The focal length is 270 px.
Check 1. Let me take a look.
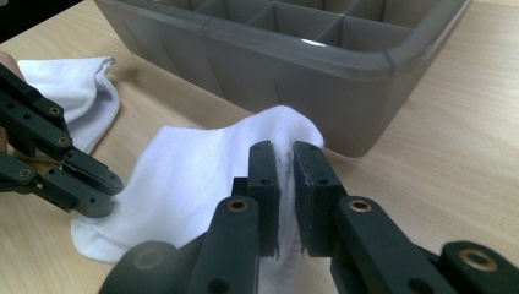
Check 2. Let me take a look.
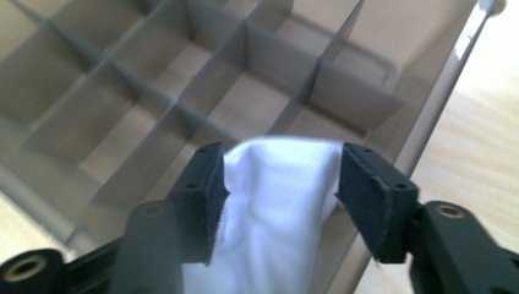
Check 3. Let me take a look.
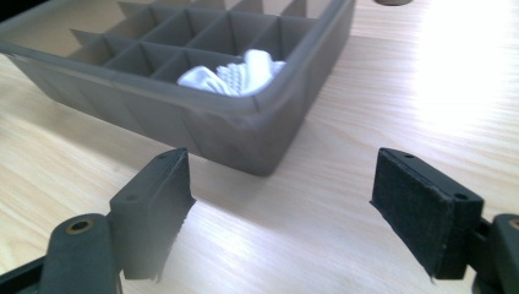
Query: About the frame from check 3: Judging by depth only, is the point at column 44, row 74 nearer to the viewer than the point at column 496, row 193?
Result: no
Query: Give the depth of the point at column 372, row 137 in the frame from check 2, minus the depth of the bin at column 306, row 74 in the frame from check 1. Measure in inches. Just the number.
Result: 2.2
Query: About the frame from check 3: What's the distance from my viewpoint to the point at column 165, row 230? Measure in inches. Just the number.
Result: 3.0
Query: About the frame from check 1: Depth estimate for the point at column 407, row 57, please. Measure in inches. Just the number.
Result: 3.8
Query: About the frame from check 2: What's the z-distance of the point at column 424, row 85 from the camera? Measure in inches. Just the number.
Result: 5.6
